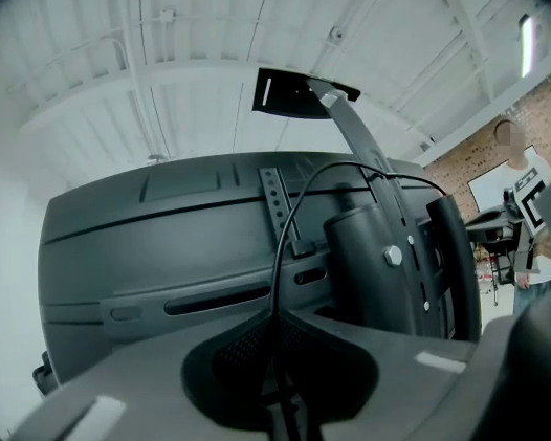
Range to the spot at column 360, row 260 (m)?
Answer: Measured from the camera, the spot at column 360, row 260 is 0.098 m away.
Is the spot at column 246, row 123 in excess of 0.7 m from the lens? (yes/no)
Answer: Yes.
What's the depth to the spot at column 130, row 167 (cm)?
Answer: From the viewpoint of this photo, the spot at column 130, row 167 is 140.7 cm away.
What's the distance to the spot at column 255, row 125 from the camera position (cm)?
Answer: From where the picture was taken, the spot at column 255, row 125 is about 155.0 cm away.
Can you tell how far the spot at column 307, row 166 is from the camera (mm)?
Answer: The distance between the lens and the spot at column 307, row 166 is 309 mm.
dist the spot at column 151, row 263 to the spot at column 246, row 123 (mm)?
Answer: In the real scene, the spot at column 151, row 263 and the spot at column 246, row 123 are separated by 1713 mm, point to point.
